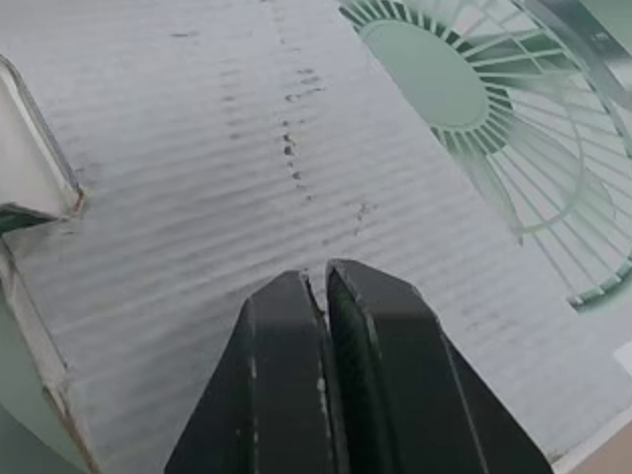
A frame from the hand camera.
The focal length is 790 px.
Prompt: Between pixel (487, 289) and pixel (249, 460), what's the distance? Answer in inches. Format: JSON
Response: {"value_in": 2.8}

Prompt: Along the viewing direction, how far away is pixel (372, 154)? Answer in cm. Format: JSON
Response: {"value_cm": 13.3}

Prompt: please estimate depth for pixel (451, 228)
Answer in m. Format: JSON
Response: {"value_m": 0.130}

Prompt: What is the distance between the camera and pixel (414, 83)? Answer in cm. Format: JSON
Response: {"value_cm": 15.5}

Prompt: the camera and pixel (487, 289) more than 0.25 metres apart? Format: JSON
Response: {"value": false}

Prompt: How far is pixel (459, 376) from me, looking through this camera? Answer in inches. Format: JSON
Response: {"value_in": 2.9}

